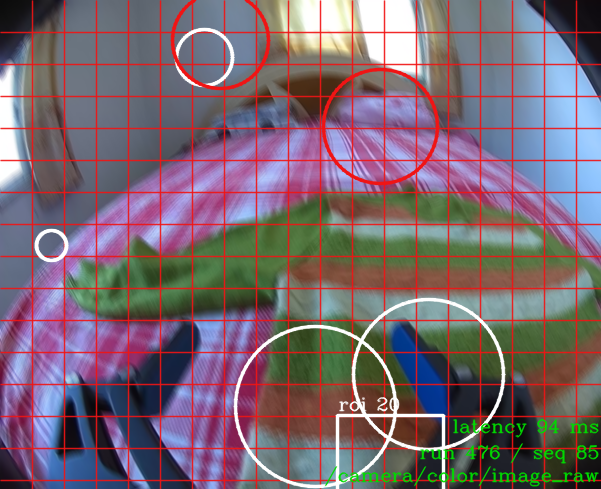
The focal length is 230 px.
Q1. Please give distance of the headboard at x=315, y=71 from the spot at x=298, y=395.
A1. 172.1 cm

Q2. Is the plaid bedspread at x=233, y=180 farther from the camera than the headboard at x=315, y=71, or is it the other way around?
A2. The headboard

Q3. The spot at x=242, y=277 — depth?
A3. 19.7 cm

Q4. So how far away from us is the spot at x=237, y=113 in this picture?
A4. 122.5 cm

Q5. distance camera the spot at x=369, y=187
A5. 36.1 cm

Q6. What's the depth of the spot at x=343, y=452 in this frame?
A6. 8.2 cm

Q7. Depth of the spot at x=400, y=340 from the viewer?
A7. 9.5 cm

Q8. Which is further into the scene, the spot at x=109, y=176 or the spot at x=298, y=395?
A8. The spot at x=109, y=176

